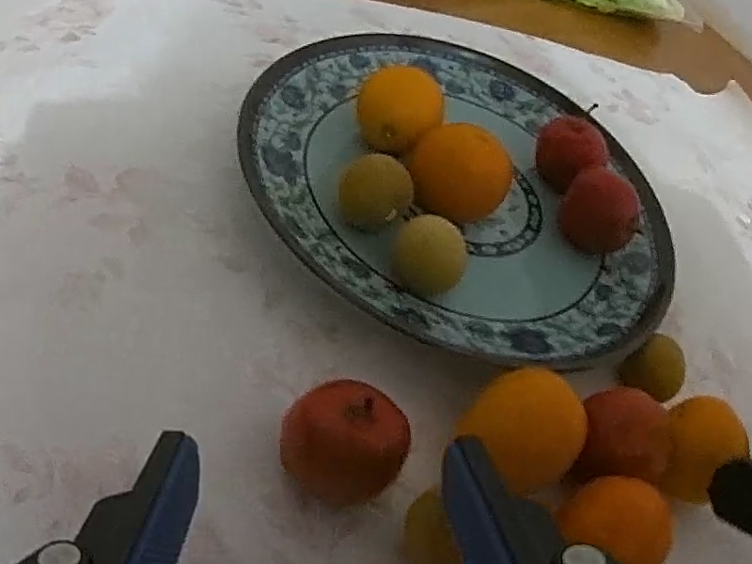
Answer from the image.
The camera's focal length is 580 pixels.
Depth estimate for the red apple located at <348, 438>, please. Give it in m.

approximately 0.124 m

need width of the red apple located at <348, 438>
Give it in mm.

approximately 28 mm

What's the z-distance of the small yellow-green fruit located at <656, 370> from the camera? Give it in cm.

approximately 16.6 cm

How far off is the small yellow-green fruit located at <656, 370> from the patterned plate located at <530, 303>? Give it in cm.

approximately 5.0 cm

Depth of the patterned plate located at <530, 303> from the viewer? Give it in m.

approximately 0.186 m

